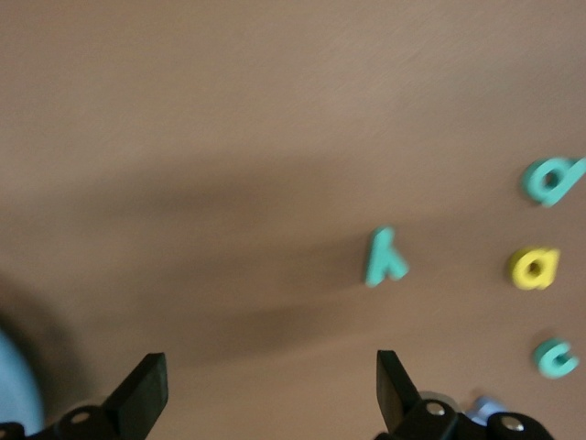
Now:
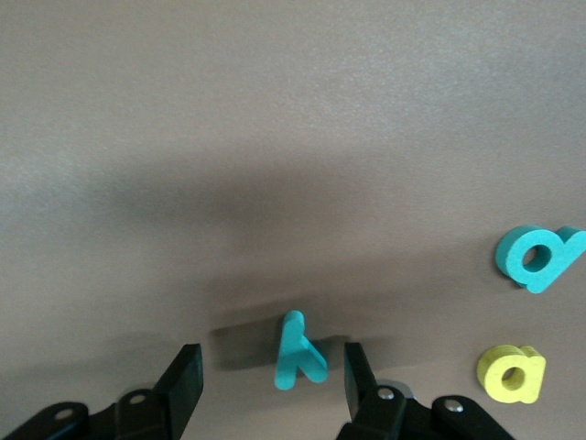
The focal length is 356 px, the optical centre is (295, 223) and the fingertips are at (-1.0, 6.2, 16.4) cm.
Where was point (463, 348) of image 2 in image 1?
[497, 251]
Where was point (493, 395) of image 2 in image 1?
[517, 285]
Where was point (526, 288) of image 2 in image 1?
[543, 203]
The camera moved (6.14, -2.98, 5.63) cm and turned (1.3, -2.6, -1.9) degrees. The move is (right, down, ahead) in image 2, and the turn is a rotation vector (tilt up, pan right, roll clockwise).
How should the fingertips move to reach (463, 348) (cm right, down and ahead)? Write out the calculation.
In image 1: (497, 251)
Lens distortion: small
Without the rotation = (497, 251) rotated by (-1.3, 2.6, 1.9) degrees = (518, 267)
Disparity in y = 267 - 348 = -81 px
Pixels from centre = 267 - 223 = 44 px
Depth = (focal length × move down - pixels from centre × move ahead) / disparity = (356 × (-2.98) - 44 × 5.63) / (-81) = (-1060.88 - 247.72) / (-81) = -1308.6 / (-81) = 16.2 cm
Right of the camera = (x - centre x) × depth / focal length = (463 - 295) × 16.2 / 356 = 7.6 cm
Down from the camera = (y - centre y) × depth / focal length = (348 - 223) × 16.2 / 356 = 5.7 cm
From the fingertips = (right, down, depth) - fingertips = (7.6, 5.7, 16.2) - (-1.0, 6.2, 16.4) = (8.6, -0.5, -0.2) cm
Would the fingertips close on that exact spot? no
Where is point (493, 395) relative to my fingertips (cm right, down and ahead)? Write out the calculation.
In image 1: (517, 285)
Lens distortion: small
Without the rotation = (517, 285) rotated by (-1.3, 2.6, 1.9) degrees = (539, 303)
Disparity in y = 303 - 395 = -92 px
Pixels from centre = 303 - 223 = 80 px
Depth = (focal length × move down - pixels from centre × move ahead) / disparity = (356 × (-2.98) - 80 × 5.63) / (-92) = (-1060.88 - 450.4) / (-92) = -1511.28 / (-92) = 16.4 cm
Right of the camera = (x - centre x) × depth / focal length = (493 - 295) × 16.4 / 356 = 9.1 cm
Down from the camera = (y - centre y) × depth / focal length = (395 - 223) × 16.4 / 356 = 7.9 cm
From the fingertips = (right, down, depth) - fingertips = (9.1, 7.9, 16.4) - (-1.0, 6.2, 16.4) = (10.1, 1.7, 0.0) cm
Would the fingertips close on that exact spot? no
